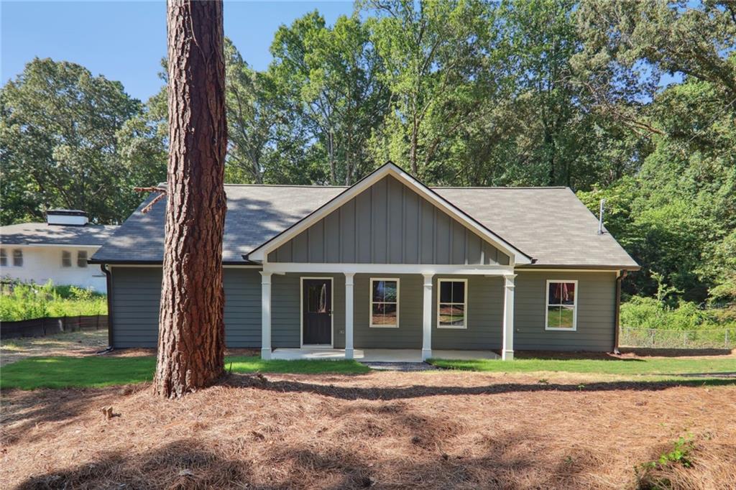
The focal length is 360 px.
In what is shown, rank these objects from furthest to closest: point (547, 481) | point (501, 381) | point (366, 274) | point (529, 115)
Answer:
point (529, 115), point (366, 274), point (501, 381), point (547, 481)

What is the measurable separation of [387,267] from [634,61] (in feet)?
43.9

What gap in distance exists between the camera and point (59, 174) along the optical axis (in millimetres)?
30469

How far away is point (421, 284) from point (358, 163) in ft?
68.0

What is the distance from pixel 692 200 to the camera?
800 inches

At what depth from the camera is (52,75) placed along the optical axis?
29656 millimetres

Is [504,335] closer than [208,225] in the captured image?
No

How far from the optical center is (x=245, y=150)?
2853 cm

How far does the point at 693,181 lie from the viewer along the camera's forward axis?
20031 millimetres

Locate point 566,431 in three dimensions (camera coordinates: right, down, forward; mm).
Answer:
(1903, 1786, 3467)

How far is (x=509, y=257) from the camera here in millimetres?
9281

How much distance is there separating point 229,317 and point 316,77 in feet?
71.1

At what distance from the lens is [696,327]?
15.7m

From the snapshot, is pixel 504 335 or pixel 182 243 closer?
pixel 182 243

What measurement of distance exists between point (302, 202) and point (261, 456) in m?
11.2

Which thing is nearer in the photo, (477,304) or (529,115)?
(477,304)

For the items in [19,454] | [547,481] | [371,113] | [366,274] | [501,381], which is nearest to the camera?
[547,481]

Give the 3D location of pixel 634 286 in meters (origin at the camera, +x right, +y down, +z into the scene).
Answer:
(15.36, 2.38, 20.89)

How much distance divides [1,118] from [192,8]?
36.8 metres

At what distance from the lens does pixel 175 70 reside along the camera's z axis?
405cm

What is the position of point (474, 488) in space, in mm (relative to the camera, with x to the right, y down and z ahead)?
(762, 1753, 2602)

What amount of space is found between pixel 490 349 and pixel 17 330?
14.9 metres

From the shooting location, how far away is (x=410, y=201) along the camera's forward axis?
30.4ft
